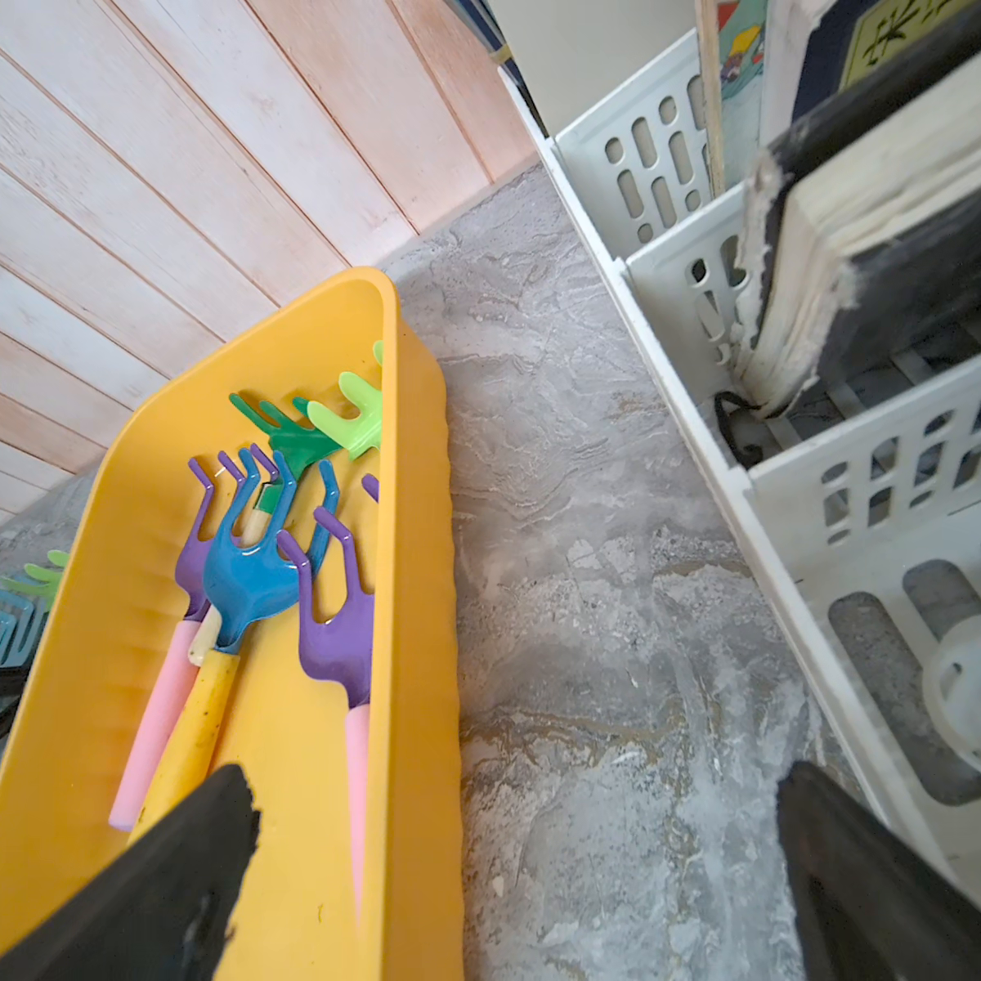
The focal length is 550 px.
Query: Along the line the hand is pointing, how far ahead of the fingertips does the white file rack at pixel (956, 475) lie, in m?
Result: Close to 0.079 m.
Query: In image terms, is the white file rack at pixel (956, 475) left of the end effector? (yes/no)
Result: No
